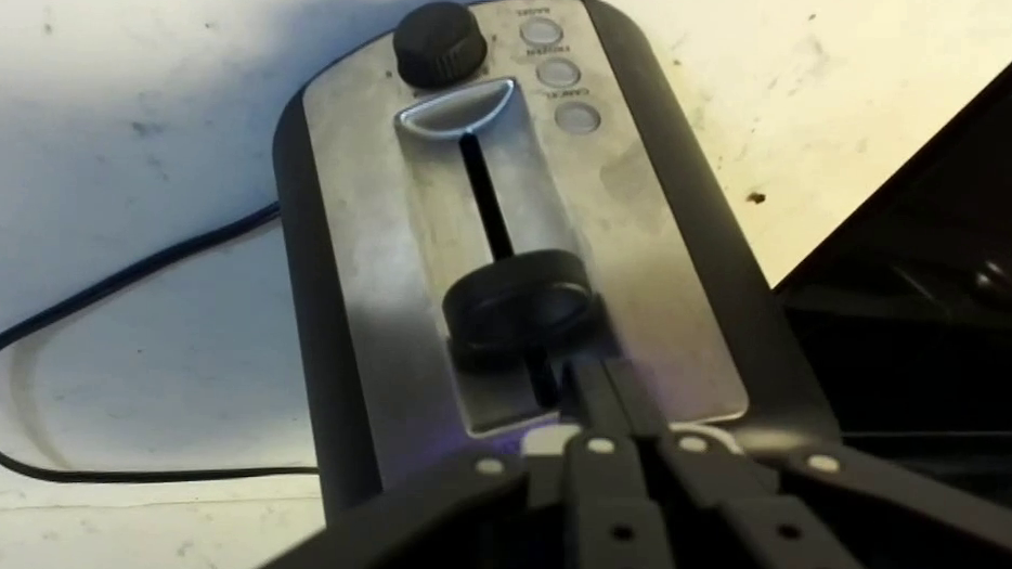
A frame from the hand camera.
Operator: What's the minimum gripper opening that fits around the round black dial located at 438,44 in cm? No need to be exact. Format: JSON
Robot: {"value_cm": 3}
Operator: I want to know how far the black knob located at 519,304 is from the round black dial located at 438,44. Report lengths in cm. No need to be exact. Format: JSON
Robot: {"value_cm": 9}
Operator: Along the viewing direction, how far away is the round black dial located at 438,44 in cm? No need to be exact. Format: JSON
Robot: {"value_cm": 23}
